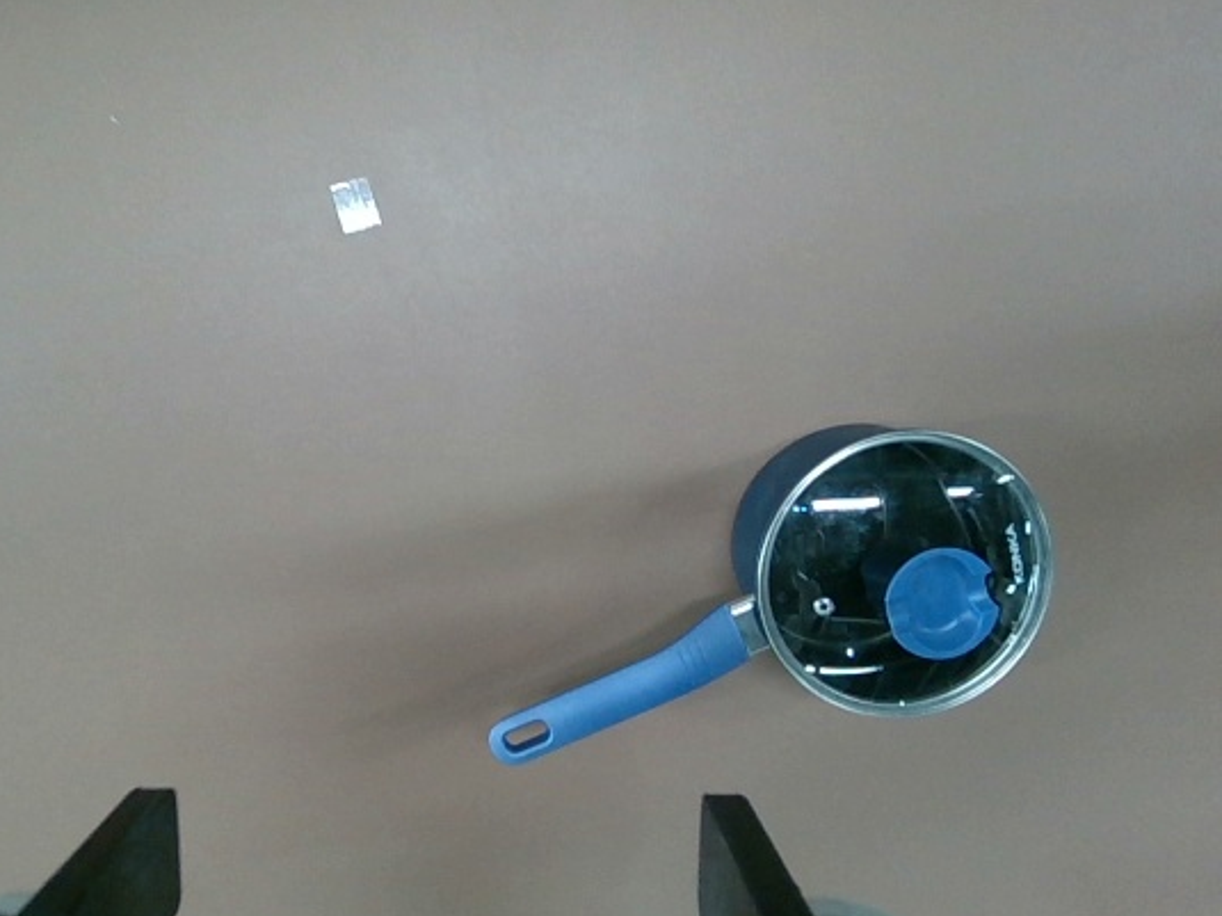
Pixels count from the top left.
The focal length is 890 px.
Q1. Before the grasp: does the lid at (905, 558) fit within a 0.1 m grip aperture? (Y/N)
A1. N

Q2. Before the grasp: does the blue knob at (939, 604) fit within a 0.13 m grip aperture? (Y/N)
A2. Y

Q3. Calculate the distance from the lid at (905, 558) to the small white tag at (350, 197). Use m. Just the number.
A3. 0.394

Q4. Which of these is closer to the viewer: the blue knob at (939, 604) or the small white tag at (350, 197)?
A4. blue knob

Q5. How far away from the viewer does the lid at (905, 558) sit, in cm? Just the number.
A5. 49.0

